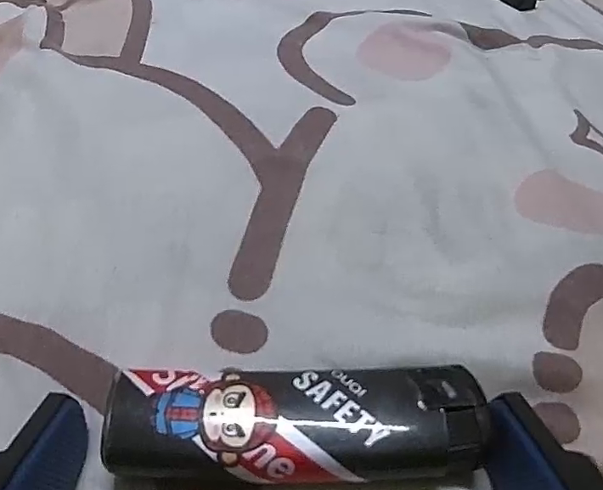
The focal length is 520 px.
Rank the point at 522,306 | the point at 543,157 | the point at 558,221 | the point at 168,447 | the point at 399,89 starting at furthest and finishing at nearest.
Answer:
the point at 399,89 → the point at 543,157 → the point at 558,221 → the point at 522,306 → the point at 168,447

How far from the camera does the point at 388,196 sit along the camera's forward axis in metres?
0.158

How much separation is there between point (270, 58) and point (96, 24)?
108 millimetres

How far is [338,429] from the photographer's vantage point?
0.323 feet

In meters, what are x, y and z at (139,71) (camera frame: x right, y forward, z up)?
(-0.069, 0.210, 0.076)

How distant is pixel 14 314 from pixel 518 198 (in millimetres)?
156

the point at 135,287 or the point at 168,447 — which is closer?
the point at 168,447

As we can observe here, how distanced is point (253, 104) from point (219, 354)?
105 millimetres

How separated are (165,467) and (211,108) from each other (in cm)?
13.5

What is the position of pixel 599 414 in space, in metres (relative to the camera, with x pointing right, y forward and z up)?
(0.074, 0.108, -0.041)

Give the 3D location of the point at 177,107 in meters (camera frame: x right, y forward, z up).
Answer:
(-0.047, 0.190, 0.053)

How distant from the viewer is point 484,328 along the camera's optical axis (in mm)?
127

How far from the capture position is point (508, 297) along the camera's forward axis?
13.3 cm

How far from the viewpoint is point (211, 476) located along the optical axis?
96 mm

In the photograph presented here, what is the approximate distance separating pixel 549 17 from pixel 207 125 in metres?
0.231

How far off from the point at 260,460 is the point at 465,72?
18.3cm

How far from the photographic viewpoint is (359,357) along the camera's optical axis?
0.121m

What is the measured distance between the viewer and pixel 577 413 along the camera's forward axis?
4.30 inches

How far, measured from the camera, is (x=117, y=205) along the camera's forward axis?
154 mm

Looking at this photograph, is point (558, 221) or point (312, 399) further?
point (558, 221)

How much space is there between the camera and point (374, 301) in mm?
132

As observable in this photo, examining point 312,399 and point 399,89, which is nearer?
point 312,399

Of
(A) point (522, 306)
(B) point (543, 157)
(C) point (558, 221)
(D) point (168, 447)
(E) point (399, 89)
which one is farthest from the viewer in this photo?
(E) point (399, 89)
